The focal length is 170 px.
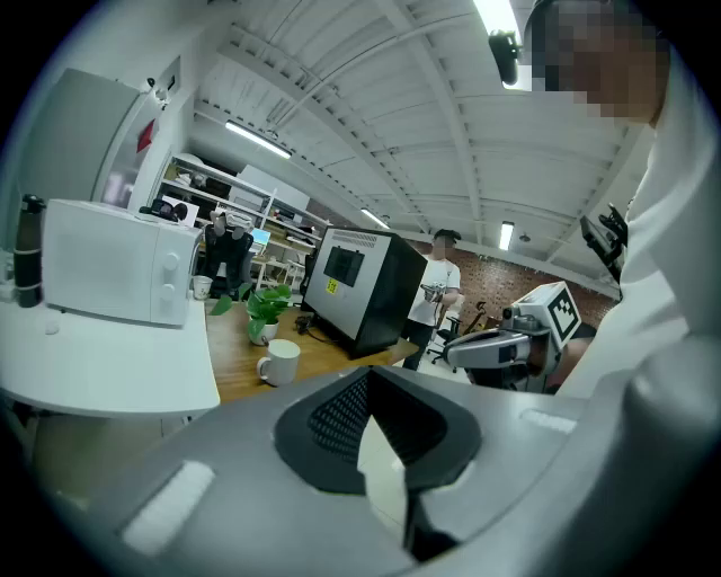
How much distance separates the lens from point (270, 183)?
333.8cm

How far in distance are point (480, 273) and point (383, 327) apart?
426.7cm

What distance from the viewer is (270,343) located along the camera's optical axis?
0.373m

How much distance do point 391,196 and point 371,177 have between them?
28.90 inches

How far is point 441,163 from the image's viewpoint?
2.038 m

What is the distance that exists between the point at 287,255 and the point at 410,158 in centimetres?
316.8

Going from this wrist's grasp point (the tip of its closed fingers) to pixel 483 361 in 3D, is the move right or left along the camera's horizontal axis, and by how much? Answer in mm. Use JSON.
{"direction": "right", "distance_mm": 138}

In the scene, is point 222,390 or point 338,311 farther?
point 338,311

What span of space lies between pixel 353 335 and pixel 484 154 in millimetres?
2521

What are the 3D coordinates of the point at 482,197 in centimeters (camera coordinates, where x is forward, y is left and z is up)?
(237.8, -202.4, 153.5)

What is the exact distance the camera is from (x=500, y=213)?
8.251 ft

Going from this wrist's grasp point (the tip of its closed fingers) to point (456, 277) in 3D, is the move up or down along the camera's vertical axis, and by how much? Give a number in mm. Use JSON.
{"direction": "up", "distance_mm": 122}

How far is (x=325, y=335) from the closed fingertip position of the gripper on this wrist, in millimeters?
677

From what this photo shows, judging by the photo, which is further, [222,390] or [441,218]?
[441,218]

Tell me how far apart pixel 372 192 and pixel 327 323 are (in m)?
3.879

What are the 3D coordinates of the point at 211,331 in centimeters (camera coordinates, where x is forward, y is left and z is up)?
(42.1, 48.2, -14.1)

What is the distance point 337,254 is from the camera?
2.401ft

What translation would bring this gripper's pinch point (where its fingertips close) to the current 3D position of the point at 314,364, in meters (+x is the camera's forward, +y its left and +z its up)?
(0.399, 0.167, -0.196)

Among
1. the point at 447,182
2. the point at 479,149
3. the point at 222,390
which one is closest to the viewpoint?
the point at 222,390

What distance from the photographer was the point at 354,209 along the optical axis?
4559 millimetres

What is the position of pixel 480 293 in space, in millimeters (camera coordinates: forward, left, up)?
(3769, -2887, -159)

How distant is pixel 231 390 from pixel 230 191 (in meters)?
5.051

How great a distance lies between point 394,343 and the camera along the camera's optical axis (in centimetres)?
84.9

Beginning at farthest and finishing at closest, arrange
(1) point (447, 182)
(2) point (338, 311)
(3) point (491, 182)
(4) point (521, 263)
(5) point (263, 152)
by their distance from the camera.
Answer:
1. (4) point (521, 263)
2. (5) point (263, 152)
3. (1) point (447, 182)
4. (3) point (491, 182)
5. (2) point (338, 311)

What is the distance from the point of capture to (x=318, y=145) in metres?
2.441

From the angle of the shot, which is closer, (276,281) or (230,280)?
(230,280)

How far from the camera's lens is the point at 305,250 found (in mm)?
3514
